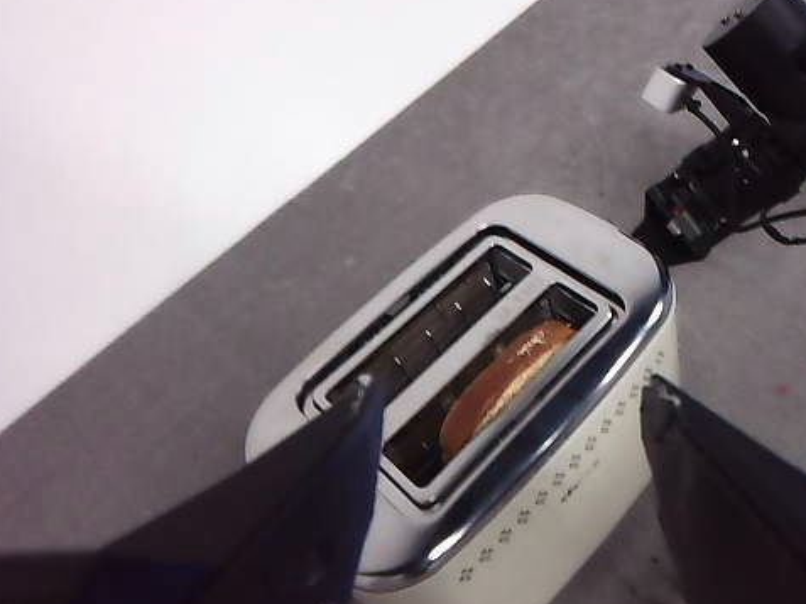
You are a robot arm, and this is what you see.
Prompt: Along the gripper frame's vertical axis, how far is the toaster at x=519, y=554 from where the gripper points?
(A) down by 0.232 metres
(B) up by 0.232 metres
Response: A

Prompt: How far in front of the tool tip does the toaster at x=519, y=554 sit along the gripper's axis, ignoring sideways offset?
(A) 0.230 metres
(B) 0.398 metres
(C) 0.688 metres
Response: A

